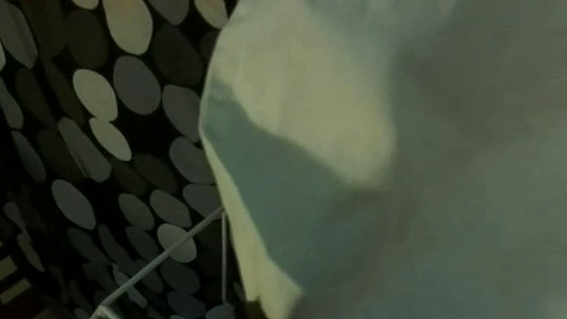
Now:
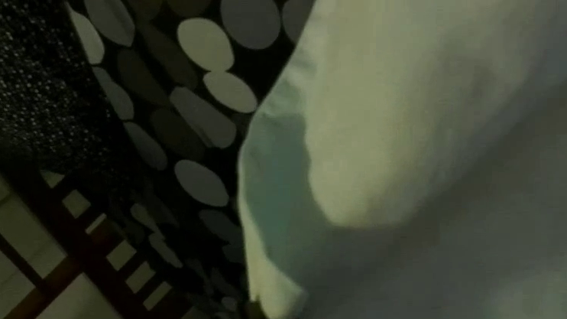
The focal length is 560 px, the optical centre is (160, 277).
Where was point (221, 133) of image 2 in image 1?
[97, 169]
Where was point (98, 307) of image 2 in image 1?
out of view
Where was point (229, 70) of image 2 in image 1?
[112, 122]
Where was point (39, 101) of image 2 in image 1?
out of view
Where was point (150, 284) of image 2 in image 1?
[10, 278]
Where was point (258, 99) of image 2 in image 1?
[132, 153]
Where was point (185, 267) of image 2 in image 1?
[47, 272]
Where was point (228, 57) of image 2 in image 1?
[113, 110]
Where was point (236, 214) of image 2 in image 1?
[99, 240]
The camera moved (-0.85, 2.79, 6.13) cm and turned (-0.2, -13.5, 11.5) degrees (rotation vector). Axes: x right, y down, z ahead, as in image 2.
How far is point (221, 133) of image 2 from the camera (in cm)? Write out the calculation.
Match in image 1: (97, 169)
Lens distortion: small
Corrected for the turn = (97, 169) rotated by (0.2, 13.5, -11.5) degrees = (208, 169)
Parallax in y = 169 - 133 = 36 px
Pixels from centre = 169 - 277 = -108 px
Depth = (focal length * move down - pixels from centre * move ahead) / parallax = (560 * 2.79 - (-108) * 6.13) / 36 = (1562.4 - (-662.04)) / 36 = 2224.44 / 36 = 61.8 cm
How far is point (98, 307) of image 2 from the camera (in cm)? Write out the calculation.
Match in image 1: out of view, so can't triangulate
Depth ~ 175.6 cm
